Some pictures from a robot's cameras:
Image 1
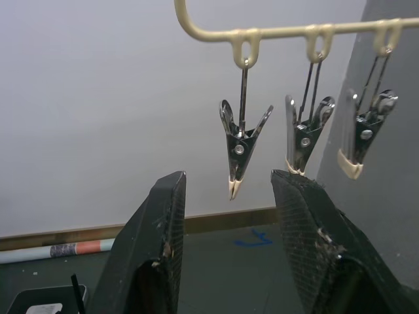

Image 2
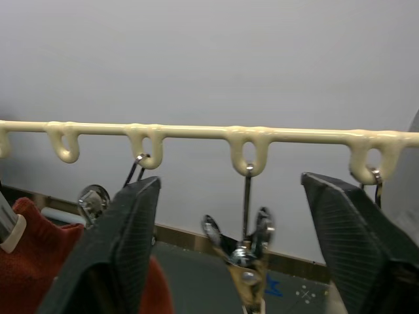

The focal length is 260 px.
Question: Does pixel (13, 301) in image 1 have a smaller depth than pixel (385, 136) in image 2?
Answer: no

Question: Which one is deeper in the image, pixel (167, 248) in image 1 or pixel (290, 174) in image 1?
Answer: pixel (290, 174) in image 1

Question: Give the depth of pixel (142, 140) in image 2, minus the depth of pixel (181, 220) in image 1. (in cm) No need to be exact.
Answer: 6 cm

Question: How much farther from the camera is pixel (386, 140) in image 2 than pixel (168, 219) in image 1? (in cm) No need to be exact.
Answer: 5 cm

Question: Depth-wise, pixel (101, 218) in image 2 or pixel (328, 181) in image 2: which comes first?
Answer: pixel (101, 218) in image 2

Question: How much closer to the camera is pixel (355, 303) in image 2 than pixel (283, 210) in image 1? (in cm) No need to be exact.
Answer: 2 cm

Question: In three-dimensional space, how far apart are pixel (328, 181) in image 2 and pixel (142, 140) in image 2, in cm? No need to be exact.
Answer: 10 cm

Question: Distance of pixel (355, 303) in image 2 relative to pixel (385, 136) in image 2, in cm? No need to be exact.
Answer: 8 cm

